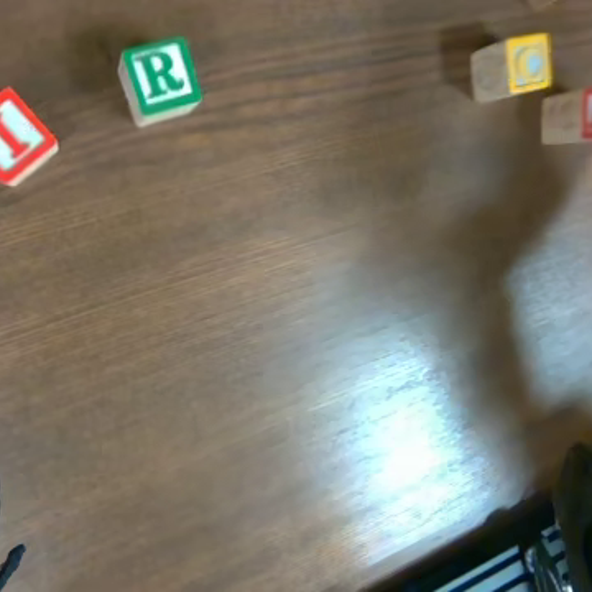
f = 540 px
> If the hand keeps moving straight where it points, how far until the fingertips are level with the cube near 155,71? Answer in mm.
The cube near 155,71: 193 mm.
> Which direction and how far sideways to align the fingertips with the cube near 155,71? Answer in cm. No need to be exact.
Just about 5 cm to the left.
